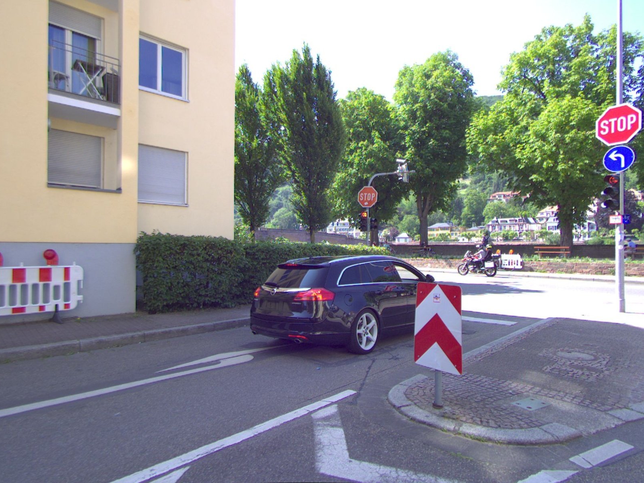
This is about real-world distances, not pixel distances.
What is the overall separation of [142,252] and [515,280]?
15.5m

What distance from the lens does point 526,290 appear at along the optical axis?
14.1m

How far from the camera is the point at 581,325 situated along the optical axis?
299 inches

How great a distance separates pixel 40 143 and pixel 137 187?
8.86 ft

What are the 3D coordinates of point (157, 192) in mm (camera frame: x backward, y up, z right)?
(-10424, 1258, -4396)

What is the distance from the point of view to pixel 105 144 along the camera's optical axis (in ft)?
30.9

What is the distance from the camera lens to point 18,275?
701 cm

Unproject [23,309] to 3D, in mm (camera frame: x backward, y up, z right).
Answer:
(-7068, -1200, -5450)

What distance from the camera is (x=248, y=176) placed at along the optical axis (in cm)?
2208

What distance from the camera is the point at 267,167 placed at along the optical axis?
70.5 ft

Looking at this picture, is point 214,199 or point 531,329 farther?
point 214,199

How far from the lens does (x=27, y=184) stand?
7334 mm

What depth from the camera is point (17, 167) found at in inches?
284

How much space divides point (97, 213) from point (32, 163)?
4.62 feet

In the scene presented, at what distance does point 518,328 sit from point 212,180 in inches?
337

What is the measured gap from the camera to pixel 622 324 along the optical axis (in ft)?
25.2

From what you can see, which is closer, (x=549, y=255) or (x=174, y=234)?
(x=174, y=234)

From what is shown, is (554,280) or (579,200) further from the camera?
(579,200)

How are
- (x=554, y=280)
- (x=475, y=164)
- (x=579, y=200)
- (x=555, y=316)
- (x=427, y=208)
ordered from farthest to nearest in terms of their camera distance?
(x=427, y=208) > (x=475, y=164) > (x=579, y=200) > (x=554, y=280) > (x=555, y=316)

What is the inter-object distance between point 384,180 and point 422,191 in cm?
369

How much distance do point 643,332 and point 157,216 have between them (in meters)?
10.6

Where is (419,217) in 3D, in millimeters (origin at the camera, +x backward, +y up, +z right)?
(-36368, 2103, 8804)

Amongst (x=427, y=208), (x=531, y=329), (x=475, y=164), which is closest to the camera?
(x=531, y=329)
